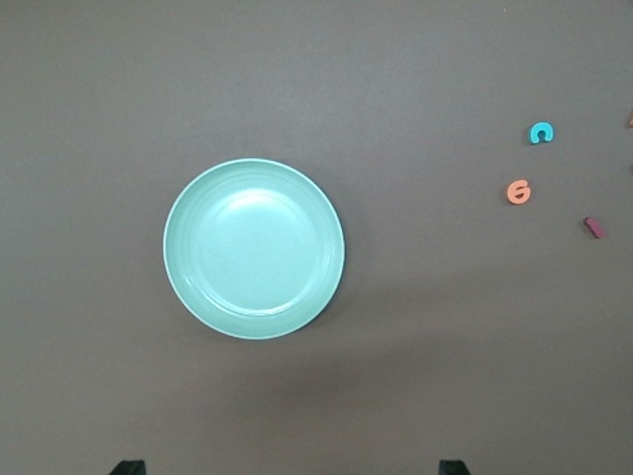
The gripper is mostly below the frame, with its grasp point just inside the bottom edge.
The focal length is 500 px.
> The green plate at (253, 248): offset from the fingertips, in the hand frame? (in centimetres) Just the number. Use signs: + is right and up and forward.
(-7.1, 6.7, 39.8)
